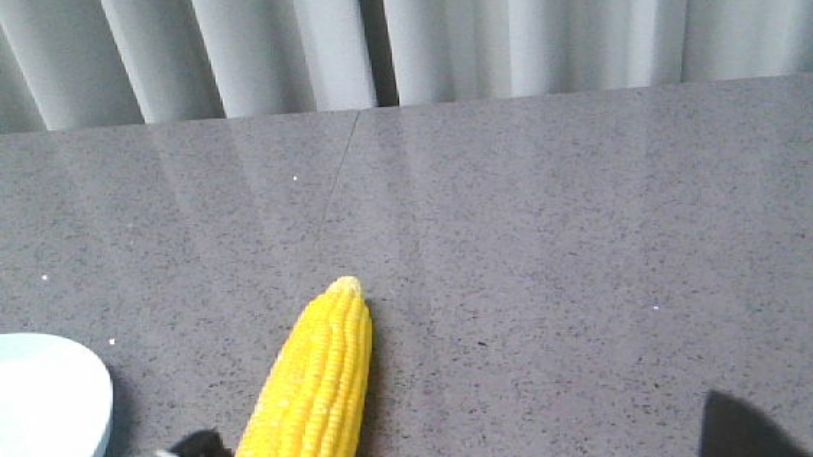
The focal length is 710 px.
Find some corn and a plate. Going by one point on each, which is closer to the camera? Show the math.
Corn: pixel (297, 449), depth ~ 30.4 cm
Plate: pixel (55, 385), depth ~ 40.6 cm
Comparison: 30.4 < 40.6
Answer: corn
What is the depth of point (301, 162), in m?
0.627
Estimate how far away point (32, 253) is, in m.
0.544
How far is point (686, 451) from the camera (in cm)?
34.1
